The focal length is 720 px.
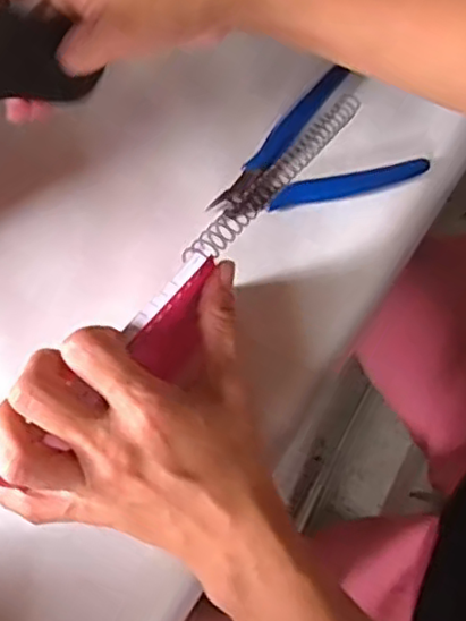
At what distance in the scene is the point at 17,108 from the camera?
36.1cm

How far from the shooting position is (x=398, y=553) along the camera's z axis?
52.1cm

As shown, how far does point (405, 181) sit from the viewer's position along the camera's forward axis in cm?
40.5

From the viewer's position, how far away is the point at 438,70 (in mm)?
354

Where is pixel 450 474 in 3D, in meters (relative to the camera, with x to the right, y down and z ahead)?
(0.153, 0.114, 0.524)

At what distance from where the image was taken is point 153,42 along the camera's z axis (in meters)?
0.336

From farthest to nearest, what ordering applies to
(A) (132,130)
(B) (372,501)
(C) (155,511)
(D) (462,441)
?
1. (B) (372,501)
2. (D) (462,441)
3. (A) (132,130)
4. (C) (155,511)

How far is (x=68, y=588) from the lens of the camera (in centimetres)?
37.4

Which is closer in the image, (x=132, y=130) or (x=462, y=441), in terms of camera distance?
(x=132, y=130)

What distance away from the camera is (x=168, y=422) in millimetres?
303

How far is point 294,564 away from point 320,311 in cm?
14.5

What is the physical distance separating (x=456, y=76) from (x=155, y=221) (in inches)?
7.08

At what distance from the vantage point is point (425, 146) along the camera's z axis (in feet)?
1.347

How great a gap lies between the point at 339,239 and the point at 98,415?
18.0 centimetres

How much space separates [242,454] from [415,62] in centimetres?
20.8

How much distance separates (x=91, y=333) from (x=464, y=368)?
31.3 centimetres

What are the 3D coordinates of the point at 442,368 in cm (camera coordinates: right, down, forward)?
(15.1, 4.1, 53.0)

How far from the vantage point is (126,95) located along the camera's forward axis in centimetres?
43.3

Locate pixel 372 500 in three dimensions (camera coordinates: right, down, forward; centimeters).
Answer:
(21.4, 28.9, 115.1)

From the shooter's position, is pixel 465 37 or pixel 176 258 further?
pixel 176 258

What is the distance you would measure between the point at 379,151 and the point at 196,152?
0.108 meters

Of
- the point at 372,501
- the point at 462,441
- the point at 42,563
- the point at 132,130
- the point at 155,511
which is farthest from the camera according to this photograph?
the point at 372,501

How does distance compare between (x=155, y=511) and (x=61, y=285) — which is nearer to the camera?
(x=155, y=511)
